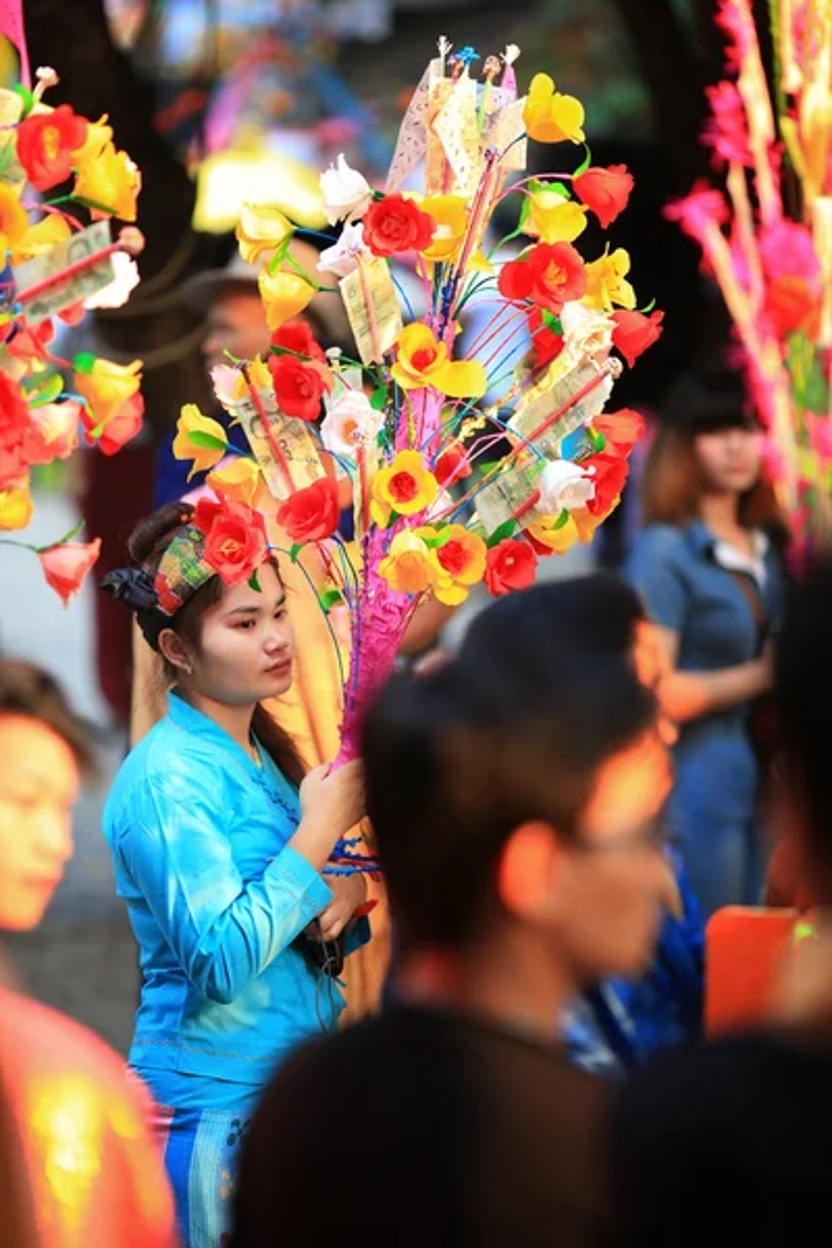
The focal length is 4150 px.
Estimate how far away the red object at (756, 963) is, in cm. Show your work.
Edges: (749, 907), (749, 1026)
Physical size ≈ 16.4 cm
Apparent size = 1026 − 907 = 119 px
Distance = focal length × physical size / apparent size = 4150 × 16.4 / 119 = 571.9 cm
